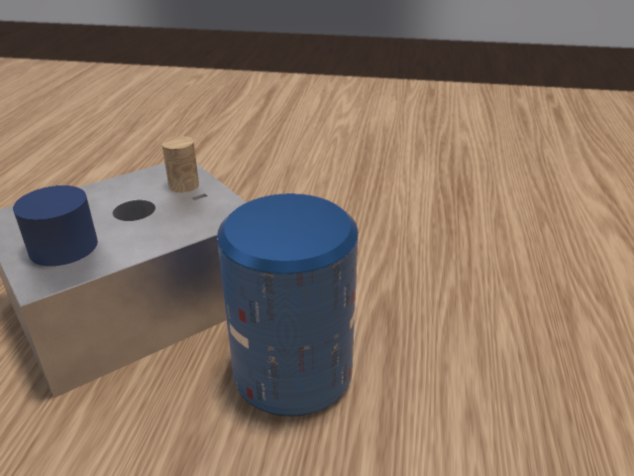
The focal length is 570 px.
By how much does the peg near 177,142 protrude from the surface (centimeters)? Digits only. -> 3
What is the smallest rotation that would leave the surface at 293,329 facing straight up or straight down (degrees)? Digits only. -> 90
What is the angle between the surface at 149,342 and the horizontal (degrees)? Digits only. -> 90
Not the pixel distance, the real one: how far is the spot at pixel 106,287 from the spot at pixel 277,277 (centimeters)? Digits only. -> 12
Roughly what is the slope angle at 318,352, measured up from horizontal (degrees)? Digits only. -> 90
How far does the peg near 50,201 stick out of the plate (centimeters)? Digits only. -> 3
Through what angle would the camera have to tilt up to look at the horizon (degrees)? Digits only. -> 33
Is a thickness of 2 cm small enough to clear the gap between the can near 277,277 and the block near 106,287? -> yep
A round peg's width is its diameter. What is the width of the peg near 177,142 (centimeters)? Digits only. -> 2
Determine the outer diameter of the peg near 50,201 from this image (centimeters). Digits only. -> 4
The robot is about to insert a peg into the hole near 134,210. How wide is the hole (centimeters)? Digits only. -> 3
